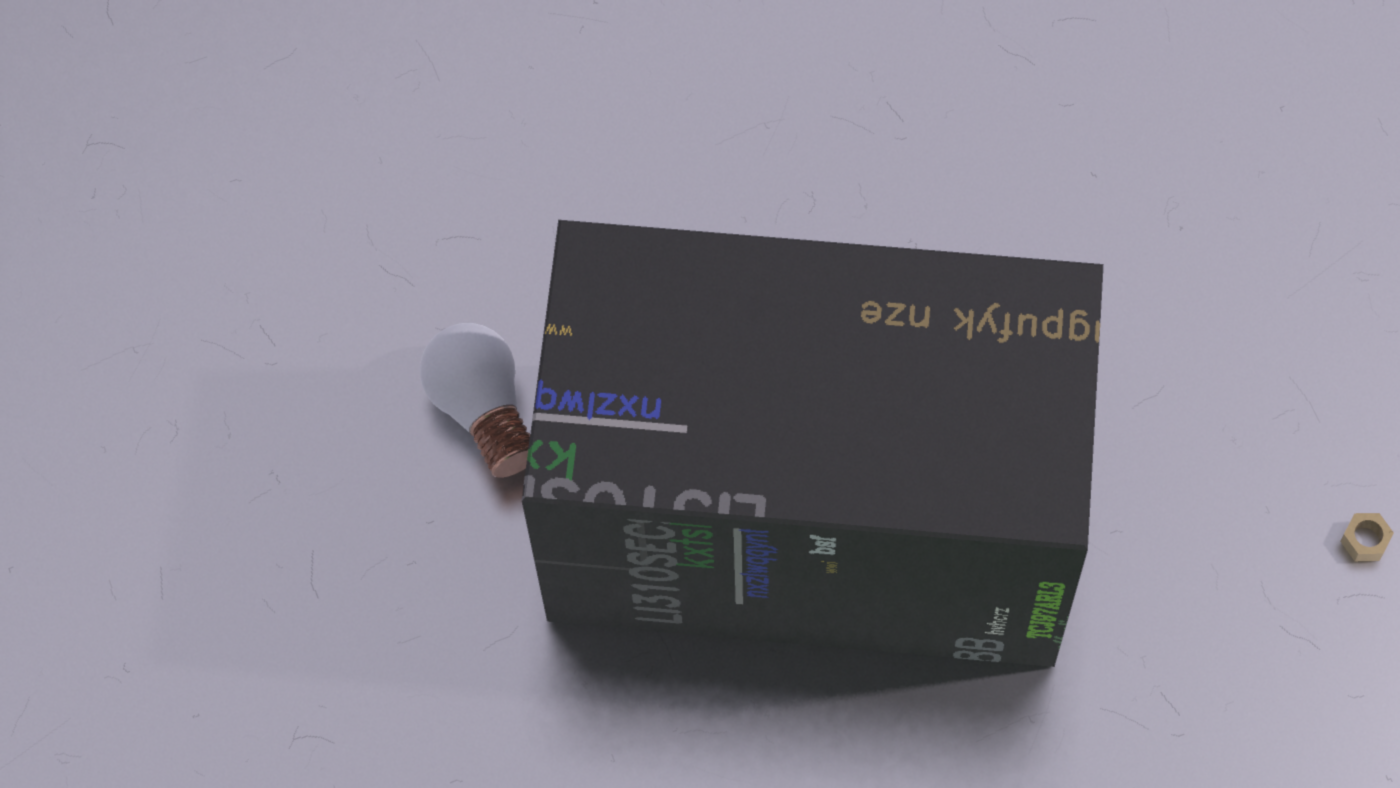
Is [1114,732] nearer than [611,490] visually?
No

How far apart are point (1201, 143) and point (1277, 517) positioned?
0.095 meters

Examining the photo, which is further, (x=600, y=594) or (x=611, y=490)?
(x=600, y=594)

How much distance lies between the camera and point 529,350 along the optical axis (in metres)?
0.710

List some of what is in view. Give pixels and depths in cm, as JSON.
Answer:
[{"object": "bulb", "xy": [478, 392], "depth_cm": 68.6}]

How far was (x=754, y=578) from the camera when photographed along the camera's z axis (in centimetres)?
64.2

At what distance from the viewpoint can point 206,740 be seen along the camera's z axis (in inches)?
26.60

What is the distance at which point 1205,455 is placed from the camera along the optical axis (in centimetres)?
69.6

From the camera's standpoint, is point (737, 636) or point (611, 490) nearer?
point (611, 490)

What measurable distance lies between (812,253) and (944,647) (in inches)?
3.86

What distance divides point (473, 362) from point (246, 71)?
106mm

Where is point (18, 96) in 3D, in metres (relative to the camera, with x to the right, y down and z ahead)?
(-0.163, -0.071, 0.738)

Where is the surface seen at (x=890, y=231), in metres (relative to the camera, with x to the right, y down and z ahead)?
(0.044, -0.038, 0.719)

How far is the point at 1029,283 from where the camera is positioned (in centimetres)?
62.8

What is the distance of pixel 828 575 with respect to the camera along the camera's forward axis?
0.636 metres

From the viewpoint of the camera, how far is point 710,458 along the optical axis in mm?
615

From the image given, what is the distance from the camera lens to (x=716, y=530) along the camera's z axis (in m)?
0.618

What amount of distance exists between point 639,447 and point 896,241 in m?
0.126
